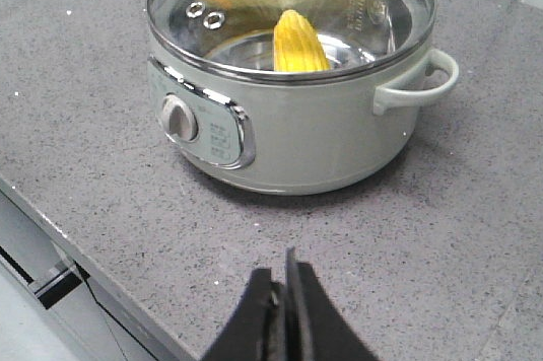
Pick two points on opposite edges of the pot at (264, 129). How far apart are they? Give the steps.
Real size ≈ 23.7 cm
Opposite edges: (148, 67), (455, 62)
Size in pixels = √((455 - 148)² + (67 - 62)²) = 307 px
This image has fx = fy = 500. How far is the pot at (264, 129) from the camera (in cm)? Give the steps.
Depth = focal length × real size / size in pixels = 500 × 23.7 / 307 = 38.6 cm
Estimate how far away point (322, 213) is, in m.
0.432
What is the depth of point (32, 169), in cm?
47.3
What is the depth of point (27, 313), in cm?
125.9
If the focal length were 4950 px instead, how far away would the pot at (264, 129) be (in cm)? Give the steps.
Depth = focal length × real size / size in pixels = 4950 × 23.7 / 307 = 382.1 cm
